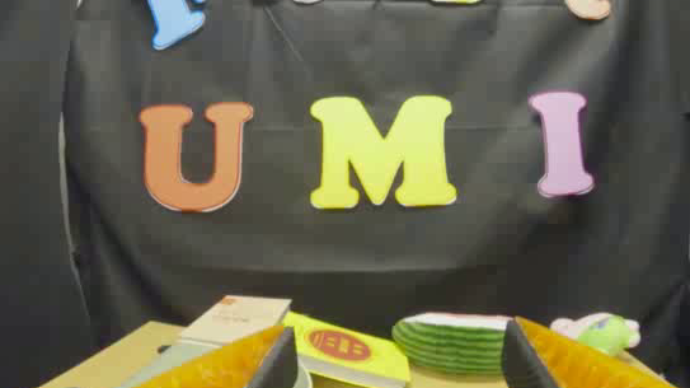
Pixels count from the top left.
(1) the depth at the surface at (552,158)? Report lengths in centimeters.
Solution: 92.9 cm
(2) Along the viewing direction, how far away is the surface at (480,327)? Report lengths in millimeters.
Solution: 698 mm
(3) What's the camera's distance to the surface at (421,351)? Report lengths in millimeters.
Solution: 727 mm
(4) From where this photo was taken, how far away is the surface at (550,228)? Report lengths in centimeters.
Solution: 93.2 cm
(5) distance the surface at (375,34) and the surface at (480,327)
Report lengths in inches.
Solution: 33.1 in
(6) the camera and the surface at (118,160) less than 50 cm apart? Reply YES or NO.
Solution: NO
